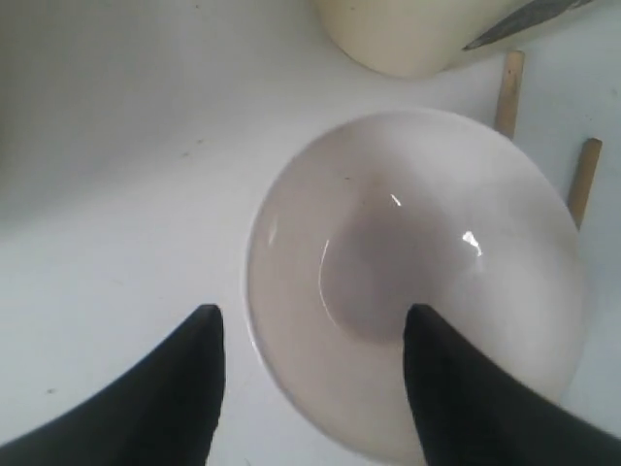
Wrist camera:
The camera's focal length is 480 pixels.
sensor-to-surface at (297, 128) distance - 216 mm
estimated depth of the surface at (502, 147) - 171 mm
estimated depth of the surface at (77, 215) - 194 mm
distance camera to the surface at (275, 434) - 187 mm
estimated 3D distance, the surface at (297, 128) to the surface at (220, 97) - 37 mm
